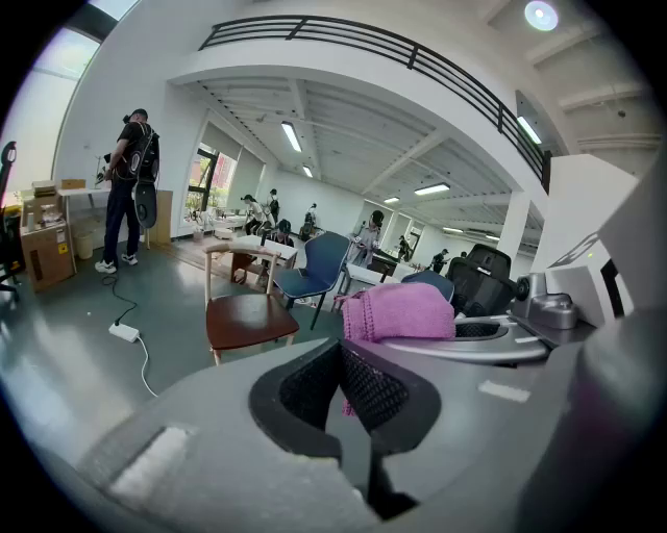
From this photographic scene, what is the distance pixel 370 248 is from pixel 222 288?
180.5 centimetres

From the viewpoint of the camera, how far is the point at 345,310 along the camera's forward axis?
0.130 metres

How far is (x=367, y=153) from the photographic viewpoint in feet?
9.896

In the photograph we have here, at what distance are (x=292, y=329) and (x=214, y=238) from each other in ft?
11.959

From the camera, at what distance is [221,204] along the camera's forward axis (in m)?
3.708

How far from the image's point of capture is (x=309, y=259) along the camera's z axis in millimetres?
1341

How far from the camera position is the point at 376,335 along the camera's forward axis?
0.105m

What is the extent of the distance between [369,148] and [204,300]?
3645 mm

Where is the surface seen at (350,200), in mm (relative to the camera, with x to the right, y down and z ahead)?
(477, -2108, 4935)

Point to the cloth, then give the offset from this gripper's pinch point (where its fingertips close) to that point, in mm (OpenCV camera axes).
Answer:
(401,312), offset (40, -18, -2)

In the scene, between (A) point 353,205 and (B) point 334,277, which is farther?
(A) point 353,205

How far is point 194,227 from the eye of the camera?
8.526 ft

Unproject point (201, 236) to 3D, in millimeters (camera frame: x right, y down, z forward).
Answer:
(-2849, -589, 2724)

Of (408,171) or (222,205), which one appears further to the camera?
(222,205)

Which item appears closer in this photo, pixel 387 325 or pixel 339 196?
pixel 387 325

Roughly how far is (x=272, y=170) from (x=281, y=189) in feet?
2.810

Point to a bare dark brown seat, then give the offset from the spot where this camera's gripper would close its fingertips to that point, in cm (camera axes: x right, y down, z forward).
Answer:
[246, 316], offset (-41.6, 18.6, 53.2)

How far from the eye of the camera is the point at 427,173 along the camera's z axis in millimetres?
2804

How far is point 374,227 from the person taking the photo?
2.058 m
